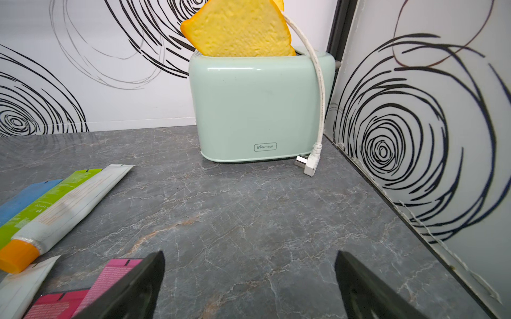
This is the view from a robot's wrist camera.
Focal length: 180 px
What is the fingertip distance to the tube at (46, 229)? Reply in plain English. Close to 25.6 centimeters.
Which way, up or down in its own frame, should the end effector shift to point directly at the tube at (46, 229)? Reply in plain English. Move the gripper down.
